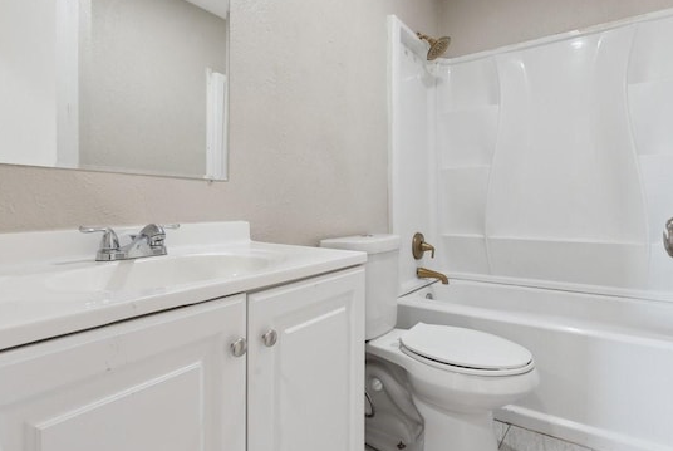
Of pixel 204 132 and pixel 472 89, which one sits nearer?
pixel 204 132

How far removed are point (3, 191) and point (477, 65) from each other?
8.22 ft

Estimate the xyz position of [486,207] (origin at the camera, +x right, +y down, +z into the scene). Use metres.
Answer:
(0.97, -0.12, 2.40)

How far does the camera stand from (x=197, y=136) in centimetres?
116

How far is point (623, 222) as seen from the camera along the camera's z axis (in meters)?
2.00

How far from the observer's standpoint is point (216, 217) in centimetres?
119

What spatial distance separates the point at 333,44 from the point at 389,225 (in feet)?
3.07

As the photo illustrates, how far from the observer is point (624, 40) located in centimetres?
196

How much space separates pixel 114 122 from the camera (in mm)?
984

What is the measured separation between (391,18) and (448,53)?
75 centimetres

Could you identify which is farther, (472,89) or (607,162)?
(472,89)

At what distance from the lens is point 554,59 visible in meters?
2.17

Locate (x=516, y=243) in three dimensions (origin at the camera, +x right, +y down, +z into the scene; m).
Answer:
(1.12, 0.11, 2.31)

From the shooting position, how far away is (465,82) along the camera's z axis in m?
2.48

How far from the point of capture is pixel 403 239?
2.20m

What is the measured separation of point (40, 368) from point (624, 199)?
2.46 metres

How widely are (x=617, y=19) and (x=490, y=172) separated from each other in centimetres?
105

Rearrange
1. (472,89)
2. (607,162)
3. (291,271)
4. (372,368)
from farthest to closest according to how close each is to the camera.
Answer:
(472,89) → (607,162) → (372,368) → (291,271)

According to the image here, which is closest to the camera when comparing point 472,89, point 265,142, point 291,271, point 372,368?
point 291,271

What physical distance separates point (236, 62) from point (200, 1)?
0.20 metres

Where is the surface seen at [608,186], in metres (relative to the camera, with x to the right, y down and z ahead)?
(1.51, -0.22, 2.03)

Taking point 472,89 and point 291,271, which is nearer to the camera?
point 291,271

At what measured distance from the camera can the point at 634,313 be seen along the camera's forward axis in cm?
195
